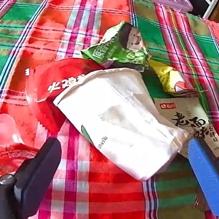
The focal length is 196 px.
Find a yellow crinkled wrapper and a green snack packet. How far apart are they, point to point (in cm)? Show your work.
Yellow crinkled wrapper: at (168, 78), depth: about 18.6 cm
Green snack packet: at (120, 50), depth: about 18.6 cm
Offset in the image plane: about 5.3 cm
Depth offset = 18.6 - 18.6 = 0.0 cm
Straight-line distance = sqrt(offset in the image plane^2 + depth offset^2) = sqrt(5.3^2 + 0.0^2) = 5.3 cm
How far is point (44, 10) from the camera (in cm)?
23.7
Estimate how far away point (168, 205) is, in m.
0.13
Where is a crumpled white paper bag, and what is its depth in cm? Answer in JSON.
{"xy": [124, 119], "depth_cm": 12.2}
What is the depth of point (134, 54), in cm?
18.6
